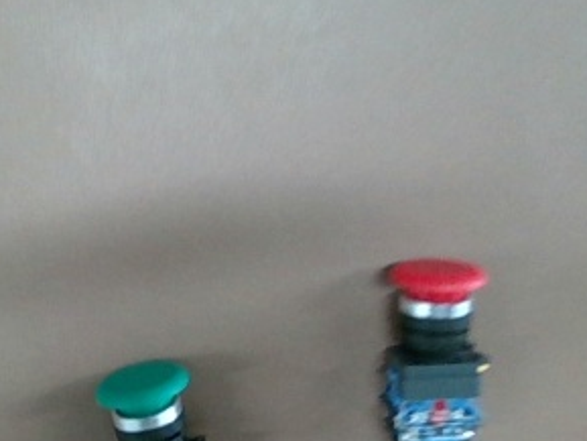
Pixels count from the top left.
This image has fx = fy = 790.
[request] Can you estimate how long the green-capped button at (145, 387) is?
[a] 4 cm [b] 7 cm
[reply] [a]
